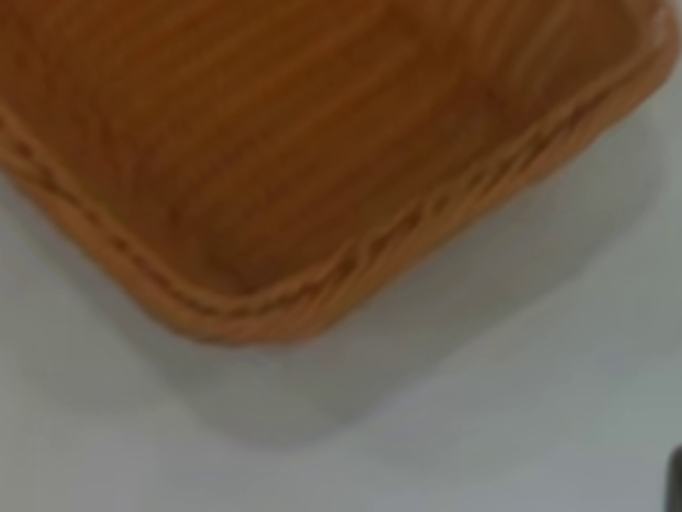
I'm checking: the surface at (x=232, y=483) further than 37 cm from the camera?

yes

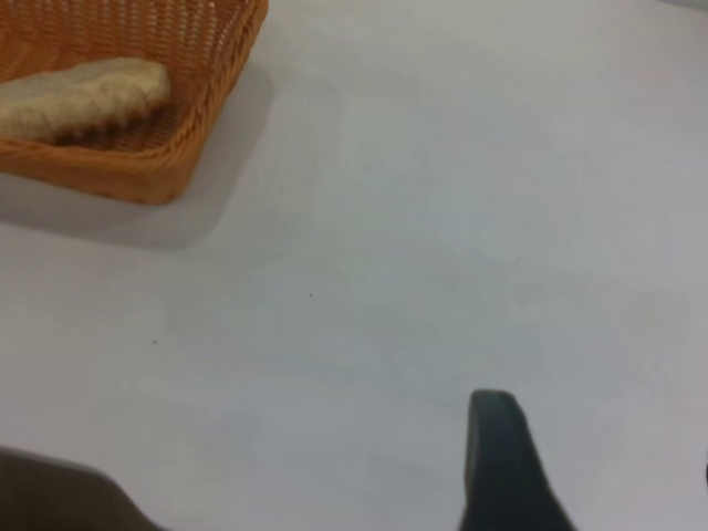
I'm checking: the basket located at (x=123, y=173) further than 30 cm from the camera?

yes

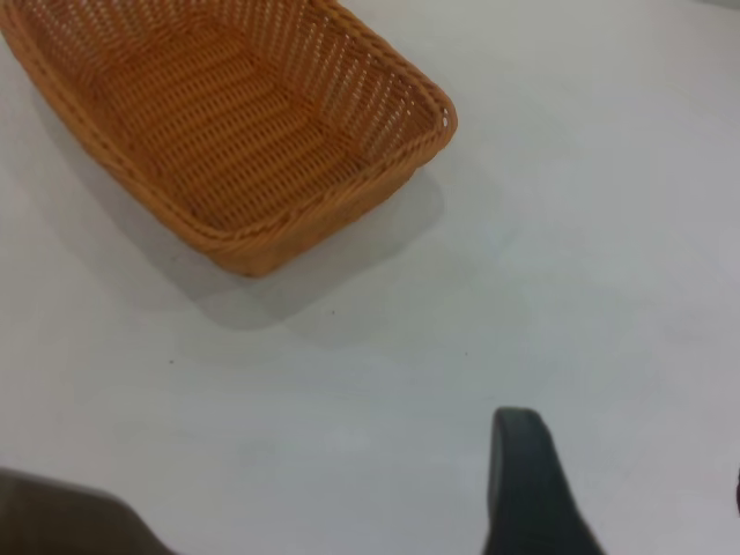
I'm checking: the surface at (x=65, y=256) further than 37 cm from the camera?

yes

